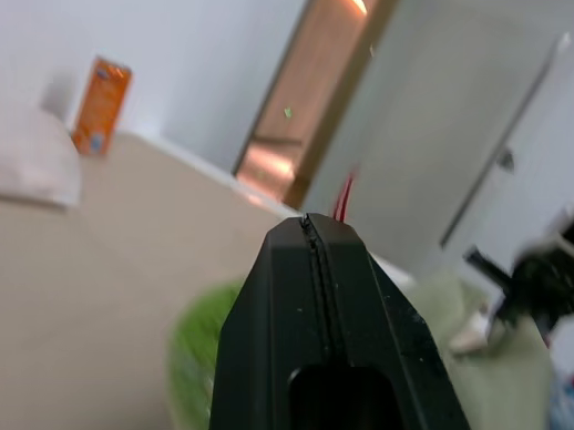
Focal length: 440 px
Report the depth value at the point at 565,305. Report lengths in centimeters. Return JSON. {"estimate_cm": 32}
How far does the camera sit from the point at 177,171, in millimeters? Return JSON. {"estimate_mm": 761}
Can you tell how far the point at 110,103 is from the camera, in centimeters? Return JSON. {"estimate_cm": 62}
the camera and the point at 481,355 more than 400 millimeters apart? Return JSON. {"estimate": false}
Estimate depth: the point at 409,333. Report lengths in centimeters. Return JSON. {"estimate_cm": 6}
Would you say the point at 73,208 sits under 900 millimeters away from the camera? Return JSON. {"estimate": true}
